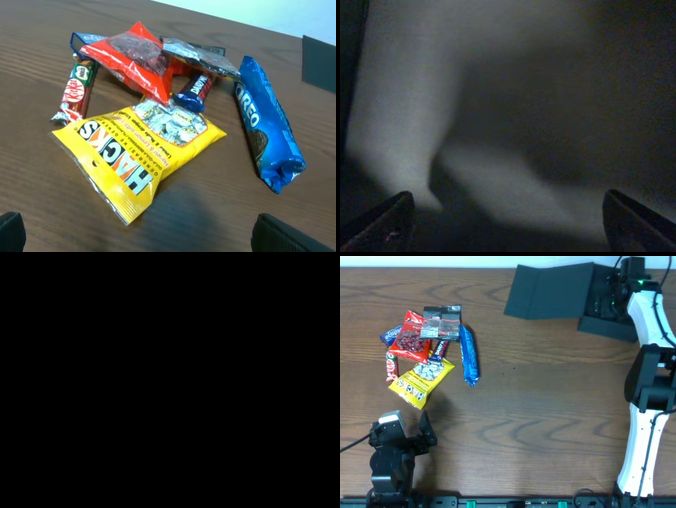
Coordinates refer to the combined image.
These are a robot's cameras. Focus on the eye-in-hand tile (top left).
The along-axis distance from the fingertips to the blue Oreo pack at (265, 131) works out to 6.9 inches.
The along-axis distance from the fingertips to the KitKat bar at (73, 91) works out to 8.2 inches.
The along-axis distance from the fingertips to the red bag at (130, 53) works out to 9.2 inches.
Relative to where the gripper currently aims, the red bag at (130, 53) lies 0.3 inches left and 1.3 inches up.
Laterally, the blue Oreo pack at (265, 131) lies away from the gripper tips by 5.5 inches right.
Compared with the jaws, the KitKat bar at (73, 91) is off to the left.
